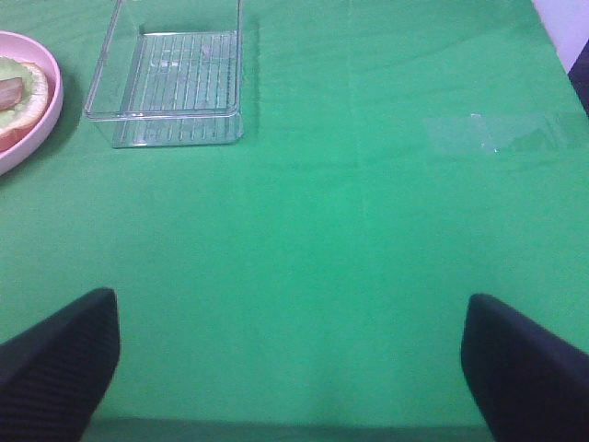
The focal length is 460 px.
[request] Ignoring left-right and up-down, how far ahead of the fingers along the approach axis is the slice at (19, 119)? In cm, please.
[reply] 32.7 cm
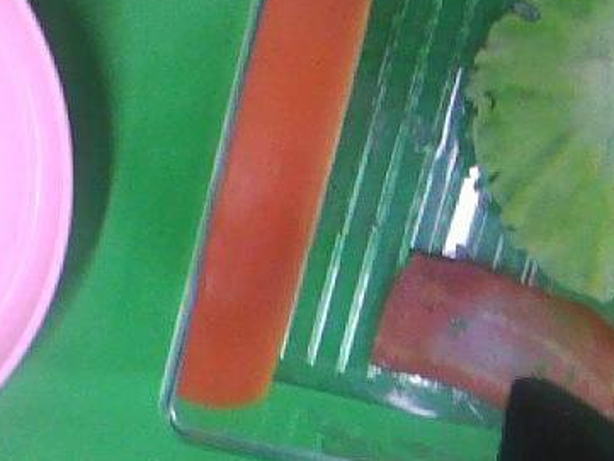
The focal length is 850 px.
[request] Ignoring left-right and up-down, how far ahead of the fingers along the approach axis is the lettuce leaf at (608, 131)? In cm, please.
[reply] 16.4 cm
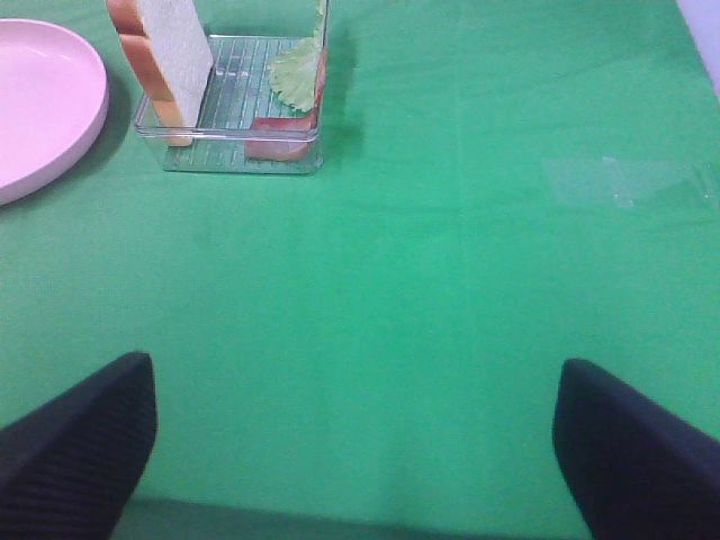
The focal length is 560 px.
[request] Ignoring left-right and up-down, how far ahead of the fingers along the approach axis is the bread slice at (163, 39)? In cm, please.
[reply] 32.6 cm
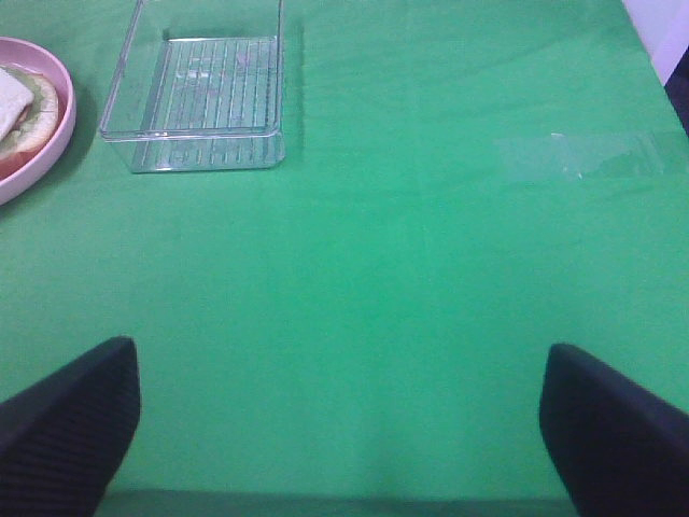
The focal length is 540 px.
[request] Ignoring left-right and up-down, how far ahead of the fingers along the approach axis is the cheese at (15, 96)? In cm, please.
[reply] 36.0 cm
